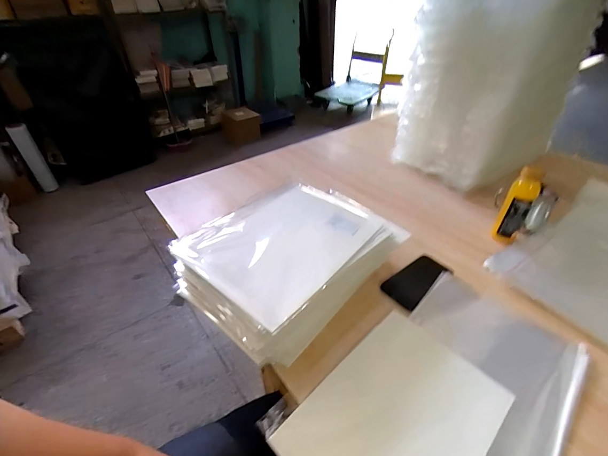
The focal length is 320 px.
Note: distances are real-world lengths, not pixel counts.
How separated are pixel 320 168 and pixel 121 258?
1.323m

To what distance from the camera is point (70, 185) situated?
6.822ft

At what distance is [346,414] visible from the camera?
44.7 cm

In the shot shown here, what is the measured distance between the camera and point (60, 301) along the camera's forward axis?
151.5 centimetres

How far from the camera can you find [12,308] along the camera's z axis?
1.247m

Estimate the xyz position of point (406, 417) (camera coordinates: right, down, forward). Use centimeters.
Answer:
(14.1, 26.2, 43.8)

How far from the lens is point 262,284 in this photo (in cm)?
46.7

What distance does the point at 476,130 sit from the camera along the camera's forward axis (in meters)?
0.812

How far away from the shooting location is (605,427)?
16.65 inches

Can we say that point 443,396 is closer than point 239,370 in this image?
Yes

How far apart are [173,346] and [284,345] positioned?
1121 millimetres

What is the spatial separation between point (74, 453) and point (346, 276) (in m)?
0.372

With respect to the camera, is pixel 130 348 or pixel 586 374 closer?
pixel 586 374

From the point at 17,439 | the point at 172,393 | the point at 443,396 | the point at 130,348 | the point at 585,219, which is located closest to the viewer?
the point at 17,439

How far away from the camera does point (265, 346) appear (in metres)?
0.441

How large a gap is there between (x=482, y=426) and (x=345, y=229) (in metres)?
0.342

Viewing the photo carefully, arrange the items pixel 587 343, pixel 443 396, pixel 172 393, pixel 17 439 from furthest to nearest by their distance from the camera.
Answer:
pixel 172 393
pixel 587 343
pixel 443 396
pixel 17 439

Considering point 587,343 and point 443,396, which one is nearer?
point 443,396

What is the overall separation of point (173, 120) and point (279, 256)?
94.36 inches

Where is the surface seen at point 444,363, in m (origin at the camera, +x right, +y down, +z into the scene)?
(0.216, 0.209, 0.490)

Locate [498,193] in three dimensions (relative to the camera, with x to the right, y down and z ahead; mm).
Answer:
(482, -85, 786)

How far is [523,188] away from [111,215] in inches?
85.82

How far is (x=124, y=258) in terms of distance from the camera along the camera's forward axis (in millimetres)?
1718
